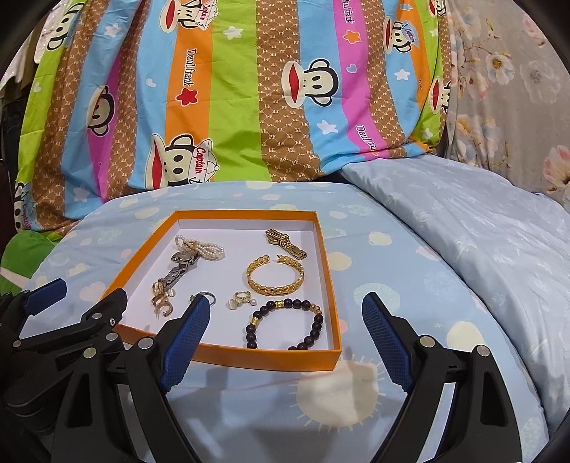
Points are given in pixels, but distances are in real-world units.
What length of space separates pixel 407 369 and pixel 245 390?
114 millimetres

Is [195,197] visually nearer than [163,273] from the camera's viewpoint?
No

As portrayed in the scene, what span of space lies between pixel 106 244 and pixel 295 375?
1.110ft

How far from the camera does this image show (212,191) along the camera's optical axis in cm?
44.2

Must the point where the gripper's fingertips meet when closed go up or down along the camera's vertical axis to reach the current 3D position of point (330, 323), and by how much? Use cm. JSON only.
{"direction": "down", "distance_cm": 3.6}

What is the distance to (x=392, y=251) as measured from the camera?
0.893 feet

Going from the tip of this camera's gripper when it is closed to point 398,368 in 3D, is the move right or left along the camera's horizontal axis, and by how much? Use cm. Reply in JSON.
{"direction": "right", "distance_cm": 4.2}

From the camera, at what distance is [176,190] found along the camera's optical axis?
1.488ft

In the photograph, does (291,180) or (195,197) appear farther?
(291,180)

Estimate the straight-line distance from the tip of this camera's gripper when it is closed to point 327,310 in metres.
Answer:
0.077

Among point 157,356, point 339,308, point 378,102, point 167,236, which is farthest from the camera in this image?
point 378,102

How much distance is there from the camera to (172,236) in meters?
0.288

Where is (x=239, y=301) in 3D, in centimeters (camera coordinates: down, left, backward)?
(5.7, 4.3, -19.6)

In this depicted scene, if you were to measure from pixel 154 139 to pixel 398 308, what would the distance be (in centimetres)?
65.0

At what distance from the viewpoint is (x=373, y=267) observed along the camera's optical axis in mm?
244

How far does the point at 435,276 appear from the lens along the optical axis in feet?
0.739

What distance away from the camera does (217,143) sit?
544 millimetres

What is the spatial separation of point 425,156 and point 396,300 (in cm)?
78.7

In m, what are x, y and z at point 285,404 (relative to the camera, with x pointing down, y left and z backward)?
(0.111, 0.001, -0.119)

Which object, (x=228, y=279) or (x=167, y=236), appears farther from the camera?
(x=167, y=236)

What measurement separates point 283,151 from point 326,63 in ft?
1.274

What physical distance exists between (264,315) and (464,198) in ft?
1.657

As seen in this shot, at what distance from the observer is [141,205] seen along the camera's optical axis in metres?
0.387

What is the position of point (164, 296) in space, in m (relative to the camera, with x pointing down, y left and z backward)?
(0.057, 0.123, -0.195)

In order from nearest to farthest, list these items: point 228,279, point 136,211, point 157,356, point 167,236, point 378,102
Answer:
point 157,356, point 228,279, point 167,236, point 136,211, point 378,102

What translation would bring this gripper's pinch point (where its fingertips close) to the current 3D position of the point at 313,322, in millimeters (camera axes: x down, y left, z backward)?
(34, -22, -48)

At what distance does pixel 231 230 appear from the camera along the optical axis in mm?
310
